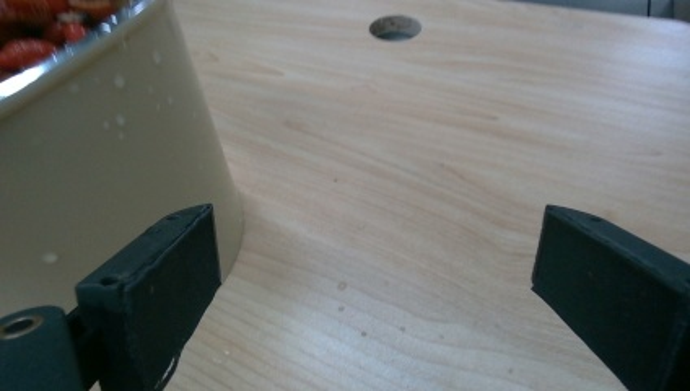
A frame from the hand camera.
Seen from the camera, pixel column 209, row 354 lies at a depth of 167 mm.
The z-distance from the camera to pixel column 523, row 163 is 224 mm.
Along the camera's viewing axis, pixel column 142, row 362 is 61 mm out.
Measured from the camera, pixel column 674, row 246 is 183 mm away.
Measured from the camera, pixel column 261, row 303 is 180 mm away.
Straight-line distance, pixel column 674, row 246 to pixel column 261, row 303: 216 mm.
